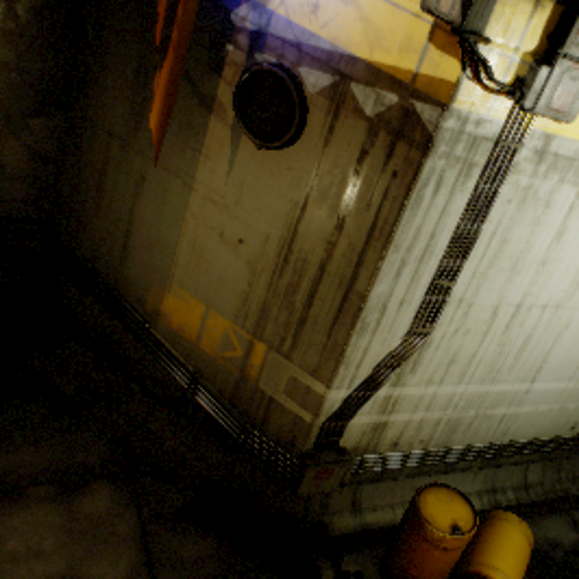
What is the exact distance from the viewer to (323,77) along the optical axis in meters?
6.56

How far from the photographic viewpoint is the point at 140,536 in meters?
8.07

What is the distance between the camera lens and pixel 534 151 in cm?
649

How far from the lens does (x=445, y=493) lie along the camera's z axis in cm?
801

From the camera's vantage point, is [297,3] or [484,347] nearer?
[297,3]

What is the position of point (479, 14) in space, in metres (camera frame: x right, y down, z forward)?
(1.54, -2.21, 5.36)

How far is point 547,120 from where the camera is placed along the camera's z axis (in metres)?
6.31

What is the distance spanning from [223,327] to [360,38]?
3626 mm

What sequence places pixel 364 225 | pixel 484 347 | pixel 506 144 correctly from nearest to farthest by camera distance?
pixel 506 144 → pixel 364 225 → pixel 484 347

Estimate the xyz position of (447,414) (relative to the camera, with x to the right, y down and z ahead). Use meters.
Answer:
(2.04, 1.58, 8.61)

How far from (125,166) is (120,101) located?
72 cm

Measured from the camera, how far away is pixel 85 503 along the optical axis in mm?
8270

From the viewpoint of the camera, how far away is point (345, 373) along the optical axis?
755 cm

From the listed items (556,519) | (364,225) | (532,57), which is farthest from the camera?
(556,519)

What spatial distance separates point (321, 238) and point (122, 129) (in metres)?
2.68

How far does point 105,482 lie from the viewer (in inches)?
337

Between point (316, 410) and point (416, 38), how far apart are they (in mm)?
4073

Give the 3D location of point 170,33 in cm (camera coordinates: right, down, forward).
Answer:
(-94, -219, 628)

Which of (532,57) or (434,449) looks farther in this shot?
(434,449)

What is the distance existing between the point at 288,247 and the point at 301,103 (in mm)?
1488

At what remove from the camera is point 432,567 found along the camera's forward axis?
772cm

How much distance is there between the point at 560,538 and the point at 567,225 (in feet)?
16.2

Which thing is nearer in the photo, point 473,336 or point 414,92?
point 414,92
